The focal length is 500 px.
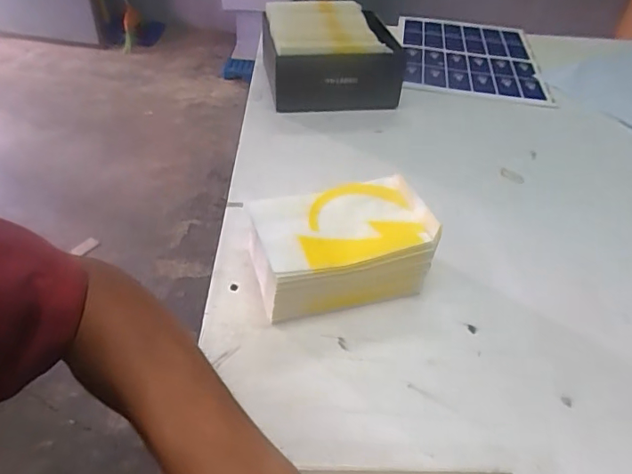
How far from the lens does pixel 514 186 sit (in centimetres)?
76.4

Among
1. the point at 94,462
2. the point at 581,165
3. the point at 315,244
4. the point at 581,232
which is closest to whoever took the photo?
the point at 315,244

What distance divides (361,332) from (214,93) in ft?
7.611

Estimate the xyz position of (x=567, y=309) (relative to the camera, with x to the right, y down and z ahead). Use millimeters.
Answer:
(291, 84, 581)

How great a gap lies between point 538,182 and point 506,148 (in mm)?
85

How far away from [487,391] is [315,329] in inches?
7.20

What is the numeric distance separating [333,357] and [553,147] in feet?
1.846

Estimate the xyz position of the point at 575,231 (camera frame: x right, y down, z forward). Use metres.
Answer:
(0.358, -0.008, 0.688)

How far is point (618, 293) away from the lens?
600 mm

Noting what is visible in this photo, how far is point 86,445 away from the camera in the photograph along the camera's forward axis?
116.7 cm

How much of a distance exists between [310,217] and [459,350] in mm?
214

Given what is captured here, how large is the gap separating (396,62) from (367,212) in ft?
1.409

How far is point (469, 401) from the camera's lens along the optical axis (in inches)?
19.32

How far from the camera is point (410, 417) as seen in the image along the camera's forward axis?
474 millimetres

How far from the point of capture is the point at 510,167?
0.784 meters

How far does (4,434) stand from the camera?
1.172 meters

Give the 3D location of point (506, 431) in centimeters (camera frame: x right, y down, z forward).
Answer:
(17.6, 18.0, 47.0)

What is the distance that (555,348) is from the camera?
54.3 cm

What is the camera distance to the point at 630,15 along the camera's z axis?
2117mm

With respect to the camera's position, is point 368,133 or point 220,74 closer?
point 368,133

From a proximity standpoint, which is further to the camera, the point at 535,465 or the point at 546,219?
the point at 546,219

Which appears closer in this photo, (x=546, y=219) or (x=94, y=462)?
(x=546, y=219)

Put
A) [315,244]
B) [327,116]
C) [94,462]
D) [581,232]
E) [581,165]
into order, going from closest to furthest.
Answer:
[315,244]
[581,232]
[581,165]
[327,116]
[94,462]
